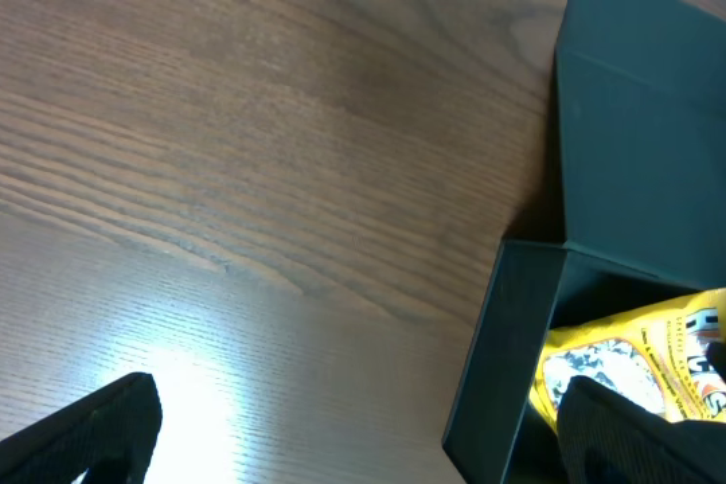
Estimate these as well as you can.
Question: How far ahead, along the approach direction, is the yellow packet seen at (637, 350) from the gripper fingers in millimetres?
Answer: around 181 mm

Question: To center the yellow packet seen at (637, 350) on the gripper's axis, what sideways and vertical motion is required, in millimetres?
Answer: 209 mm to the right and 139 mm down

